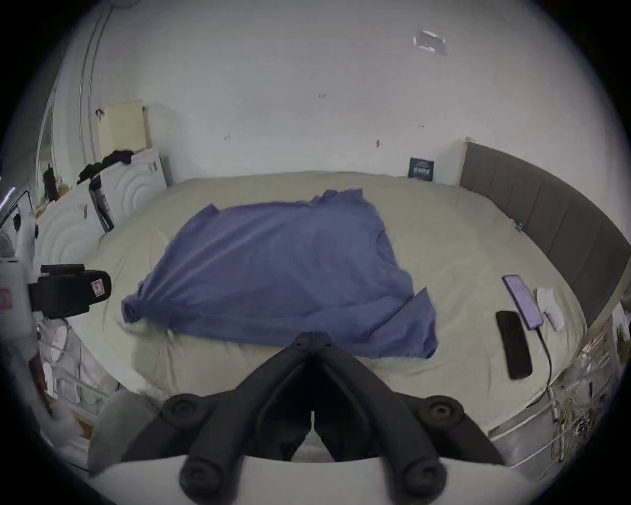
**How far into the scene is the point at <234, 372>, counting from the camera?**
204 millimetres

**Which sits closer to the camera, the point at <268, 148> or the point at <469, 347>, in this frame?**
The point at <469, 347>

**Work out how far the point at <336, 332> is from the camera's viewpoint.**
241 millimetres

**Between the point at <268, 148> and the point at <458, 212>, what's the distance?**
1097 millimetres

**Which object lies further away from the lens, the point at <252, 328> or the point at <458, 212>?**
The point at <458, 212>

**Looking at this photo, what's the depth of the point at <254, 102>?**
867 millimetres

